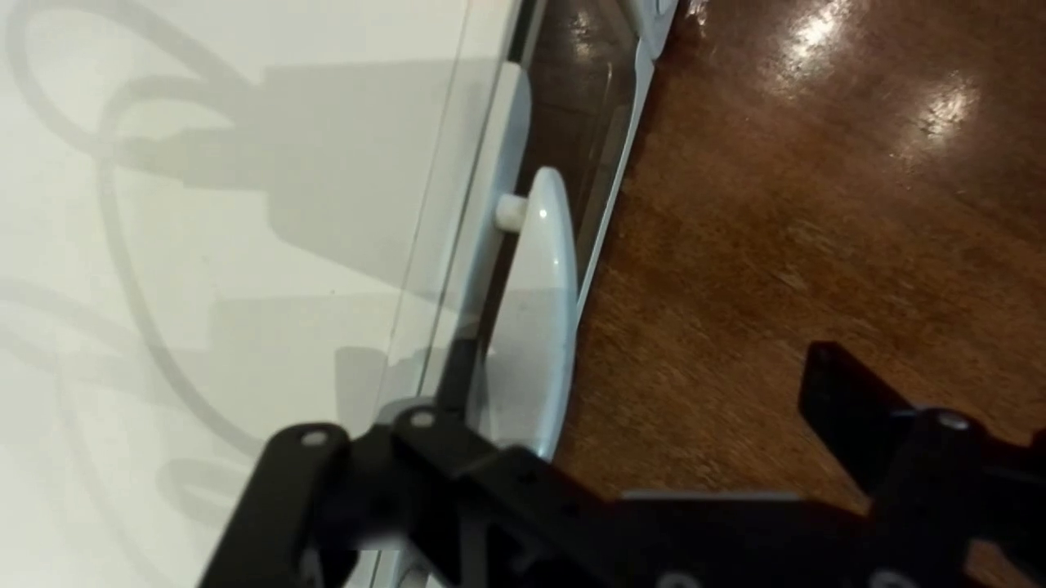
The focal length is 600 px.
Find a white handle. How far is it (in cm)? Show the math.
Position in the image: (530, 326)
Endpoints: (499, 307), (576, 316)
Size in the image = √((576 - 499)² + (316 - 307)²) = 78 px
Actual size ≈ 2.1 cm
Distance from the camera = focal length · actual size / size in the image = 600 · 2.1 / 78 = 16.2 cm
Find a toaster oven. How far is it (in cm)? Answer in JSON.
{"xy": [344, 32], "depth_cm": 15.8}
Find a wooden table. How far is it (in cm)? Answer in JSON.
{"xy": [777, 245], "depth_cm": 32.2}
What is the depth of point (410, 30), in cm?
15.2
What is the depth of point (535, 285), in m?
0.161
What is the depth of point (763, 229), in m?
0.323
